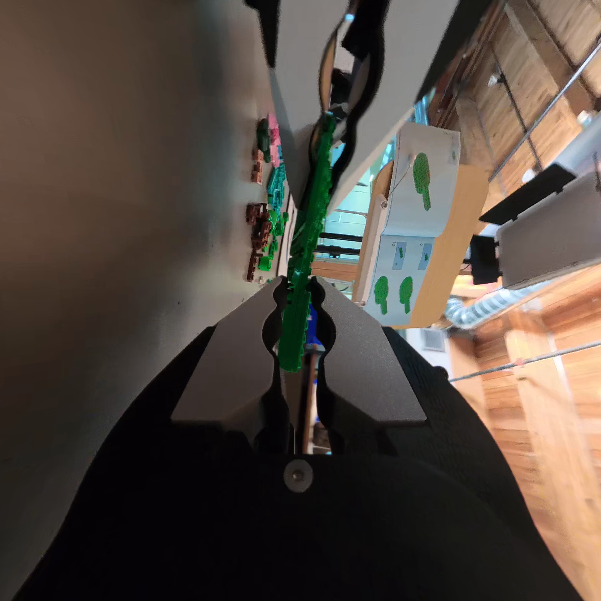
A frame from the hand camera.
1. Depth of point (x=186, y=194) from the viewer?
0.11 m
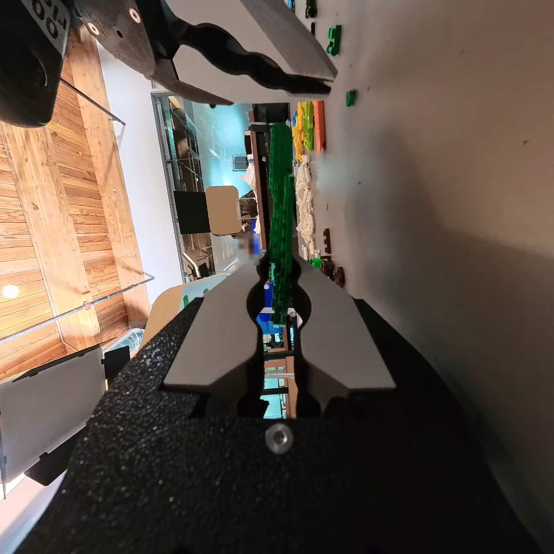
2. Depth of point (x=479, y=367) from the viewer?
0.06 m
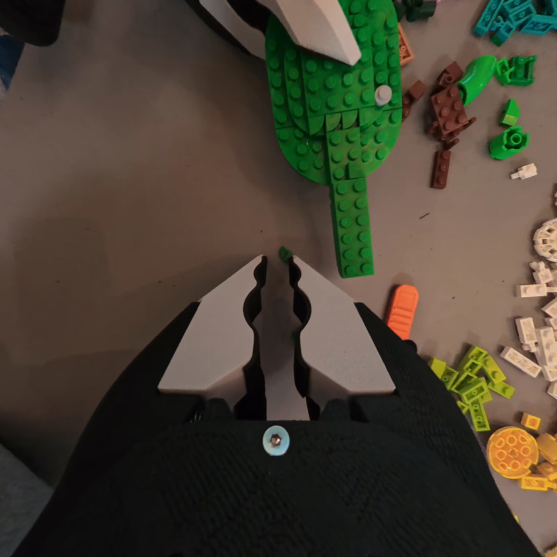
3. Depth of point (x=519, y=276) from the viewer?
0.16 m
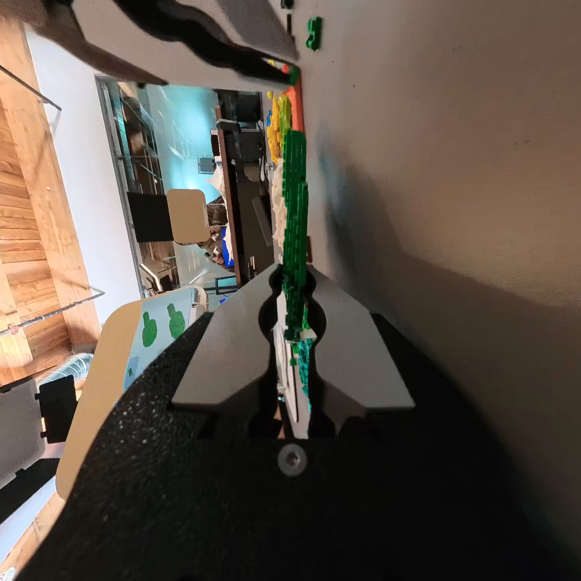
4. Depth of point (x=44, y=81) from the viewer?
3.03 m
